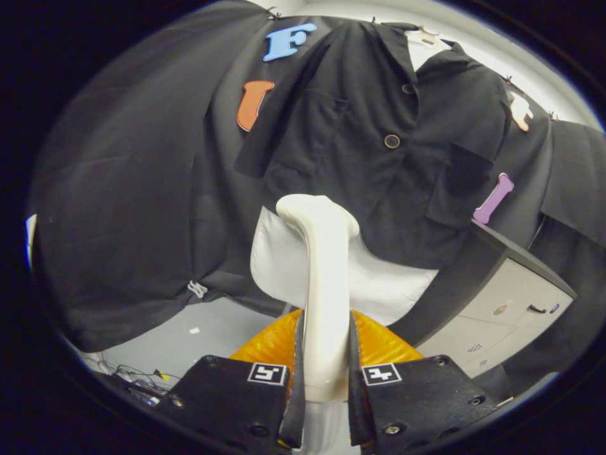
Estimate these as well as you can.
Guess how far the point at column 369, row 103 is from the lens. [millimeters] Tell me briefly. The point at column 369, row 103 sits 252 millimeters from the camera.
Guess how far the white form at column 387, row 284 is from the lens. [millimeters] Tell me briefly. The white form at column 387, row 284 sits 310 millimeters from the camera.
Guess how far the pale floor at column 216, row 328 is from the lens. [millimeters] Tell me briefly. The pale floor at column 216, row 328 sits 1023 millimeters from the camera.
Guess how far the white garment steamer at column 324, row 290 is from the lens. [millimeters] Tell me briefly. The white garment steamer at column 324, row 290 sits 126 millimeters from the camera.
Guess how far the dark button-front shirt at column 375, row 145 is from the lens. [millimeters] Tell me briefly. The dark button-front shirt at column 375, row 145 sits 266 millimeters from the camera.
